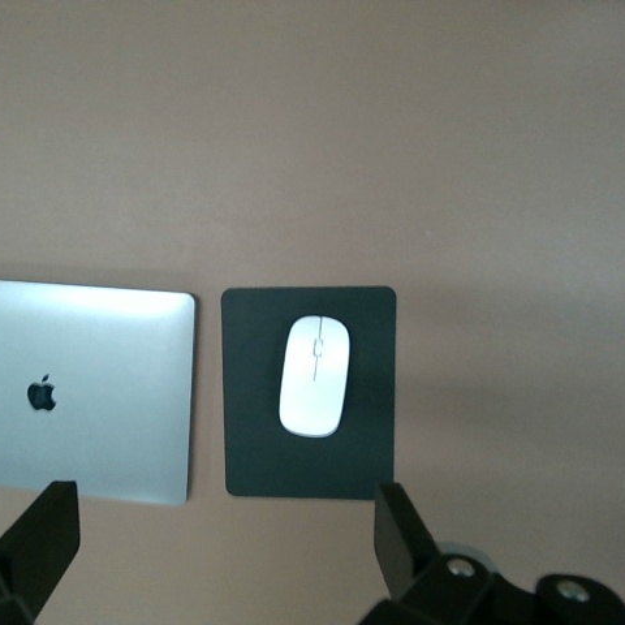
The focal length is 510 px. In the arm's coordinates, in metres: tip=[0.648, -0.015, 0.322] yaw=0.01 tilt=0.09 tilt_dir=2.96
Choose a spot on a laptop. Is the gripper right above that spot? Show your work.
Laptop: pixel (44, 388)
Where the gripper would land: (276, 358)
Error right in the picture ≈ -0.231 m
Error up in the picture ≈ -0.029 m
Picture right, in the arm's axes = (cos(yaw), sin(yaw)) = (cos(0.01), sin(0.01)) = (1.000, 0.010)
Picture up, in the arm's axes = (-sin(yaw), cos(yaw)) = (-0.010, 1.000)
Move = error right * picture right + error up * picture up = -0.231 * (1.000, 0.010) + (-0.029) * (-0.010, 1.000) = (-0.231, -0.031) m
Target = tip + move = (0.648, -0.015) + (-0.231, -0.031) = (0.417, -0.046) m
Distance to move = sqrt((-0.231)^2 + (-0.031)^2) = 0.233 m
Lined up (within 0.02 m)? 0.233 >= 0.02, so no
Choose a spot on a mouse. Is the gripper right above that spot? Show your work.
Mouse: pixel (314, 375)
Where the gripper would land: (276, 358)
Error right in the picture ≈ 0.035 m
Error up in the picture ≈ -0.013 m
Picture right, in the arm's axes = (cos(yaw), sin(yaw)) = (cos(0.01), sin(0.01)) = (1.000, 0.010)
Picture up, in the arm's axes = (-sin(yaw), cos(yaw)) = (-0.010, 1.000)
Move = error right * picture right + error up * picture up = 0.035 * (1.000, 0.010) + (-0.013) * (-0.010, 1.000) = (0.035, -0.013) m
Target = tip + move = (0.648, -0.015) + (0.035, -0.013) = (0.683, -0.028) m
Distance to move = sqrt(0.035^2 + (-0.013)^2) = 0.037 m
Lined up (within 0.02 m)? 0.037 >= 0.02, so no
